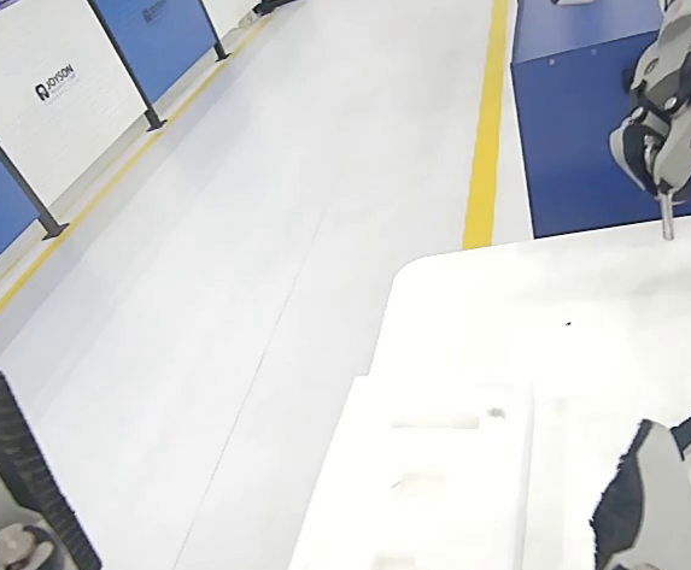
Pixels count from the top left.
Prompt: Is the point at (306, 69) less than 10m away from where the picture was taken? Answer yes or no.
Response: Yes.

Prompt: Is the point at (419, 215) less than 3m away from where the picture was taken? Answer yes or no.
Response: Yes.

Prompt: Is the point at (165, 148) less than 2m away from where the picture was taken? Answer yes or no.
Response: No.

